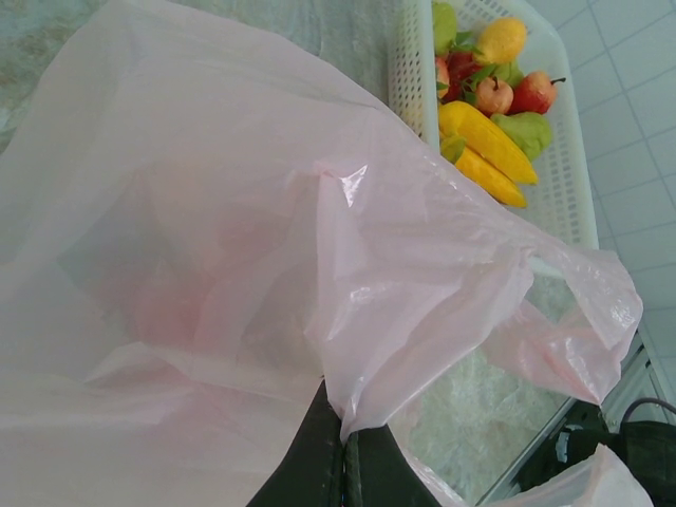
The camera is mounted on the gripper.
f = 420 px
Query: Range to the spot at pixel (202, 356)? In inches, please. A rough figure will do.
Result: Roughly 11 inches.
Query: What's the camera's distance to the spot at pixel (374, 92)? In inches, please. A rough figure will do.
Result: Roughly 19 inches.
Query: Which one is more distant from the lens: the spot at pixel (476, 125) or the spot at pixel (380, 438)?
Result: The spot at pixel (476, 125).
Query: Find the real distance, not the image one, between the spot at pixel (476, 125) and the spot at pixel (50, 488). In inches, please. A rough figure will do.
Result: Roughly 18 inches.
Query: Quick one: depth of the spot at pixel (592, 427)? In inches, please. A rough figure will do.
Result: Roughly 22 inches.
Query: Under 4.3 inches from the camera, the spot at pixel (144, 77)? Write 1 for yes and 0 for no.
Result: 0
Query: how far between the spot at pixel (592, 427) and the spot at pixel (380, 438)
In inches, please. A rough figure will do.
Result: Roughly 25 inches.
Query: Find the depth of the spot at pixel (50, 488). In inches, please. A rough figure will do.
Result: Roughly 9 inches.
